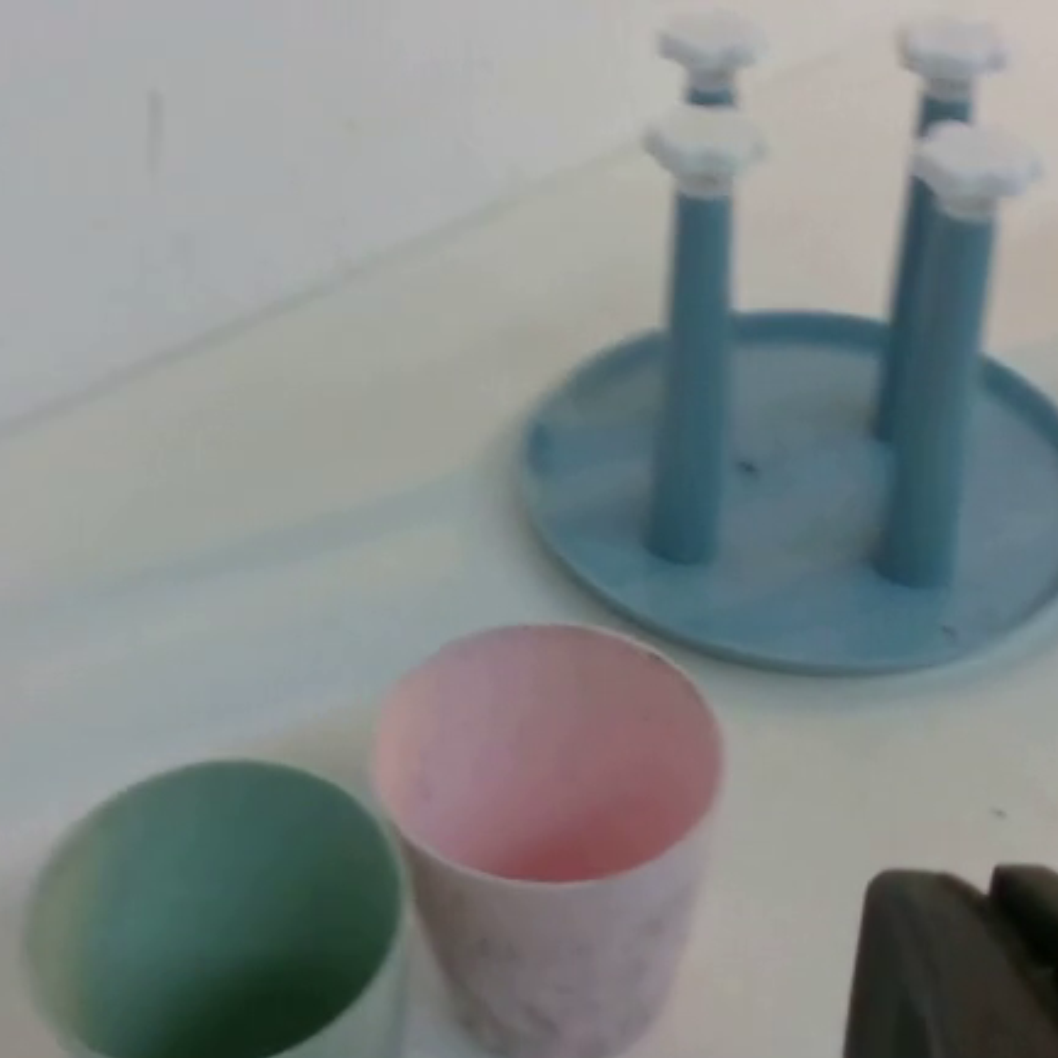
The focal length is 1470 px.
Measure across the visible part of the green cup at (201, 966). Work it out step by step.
Physical span ~ 7.5 cm
Edges: (30, 966), (404, 966)
Apparent span = 404 - 30 = 374 px
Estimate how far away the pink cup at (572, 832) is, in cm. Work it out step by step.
Physical span ~ 10.2 cm
Edges: (503, 629), (641, 1031)
Apparent span = sqrt((641 - 503)**2 + (1031 - 629)**2) = 425 px
Distance = focal length * physical span / apparent span = 1470 * 10.2 / 425 = 35.3 cm
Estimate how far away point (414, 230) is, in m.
0.64
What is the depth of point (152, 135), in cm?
53.5
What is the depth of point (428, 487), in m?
0.53
